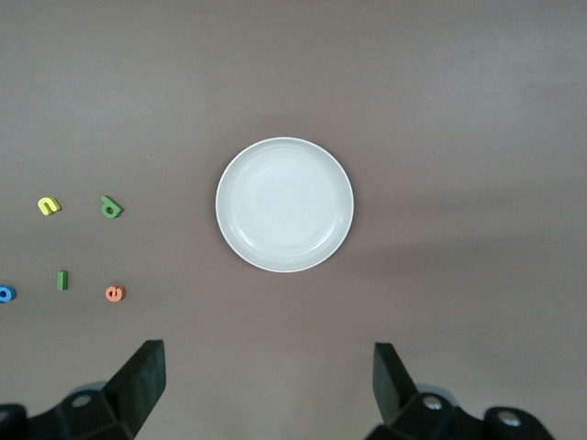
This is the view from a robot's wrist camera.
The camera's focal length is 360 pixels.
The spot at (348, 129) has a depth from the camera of 50.9cm.
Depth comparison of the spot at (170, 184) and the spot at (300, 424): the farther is the spot at (300, 424).
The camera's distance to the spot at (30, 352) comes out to 58.7cm.
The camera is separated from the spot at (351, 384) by 60.6cm.
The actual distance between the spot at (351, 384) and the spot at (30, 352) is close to 54.2cm.
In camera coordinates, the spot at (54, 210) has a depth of 52.4cm.
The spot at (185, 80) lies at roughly 49.1cm from the camera.
